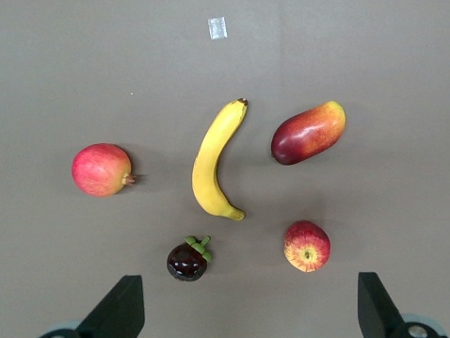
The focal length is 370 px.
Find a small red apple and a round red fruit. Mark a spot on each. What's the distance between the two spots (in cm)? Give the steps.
Small red apple: pixel (307, 245), depth ≈ 53.4 cm
Round red fruit: pixel (102, 169), depth ≈ 50.6 cm
Gap in the image plane ≈ 30.9 cm
Depth gap = 53.4 - 50.6 = 2.8 cm
Straight-line distance = √(gap in the image plane² + depth gap²) = √(30.9² + 2.8²) = 31.0 cm
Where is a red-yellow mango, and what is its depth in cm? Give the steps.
Location: (309, 131)
Opposite edges: (271, 150), (346, 117)
Apparent span = √((346 - 271)² + (150 - 117)²) = 82 px
Real span ≈ 11.7 cm
Distance = focal length · real span / apparent span = 370 · 11.7 / 82 = 52.8 cm
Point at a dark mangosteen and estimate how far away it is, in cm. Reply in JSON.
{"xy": [189, 261], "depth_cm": 54.8}
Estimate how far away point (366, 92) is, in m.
0.556
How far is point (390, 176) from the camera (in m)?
0.581
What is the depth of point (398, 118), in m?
0.564
